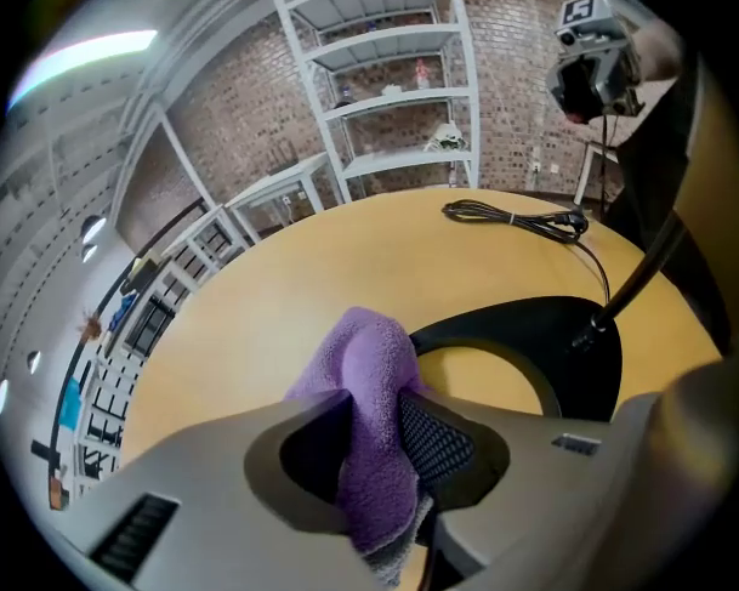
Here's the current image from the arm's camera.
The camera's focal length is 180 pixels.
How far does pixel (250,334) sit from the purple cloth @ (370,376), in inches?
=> 6.8 in
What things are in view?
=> Purple cloth, round table, coiled black cable, black base with a ring-shaped opening, white shelves, gripper
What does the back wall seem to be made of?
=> Brick
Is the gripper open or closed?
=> The gripper is closed on a purple cloth.
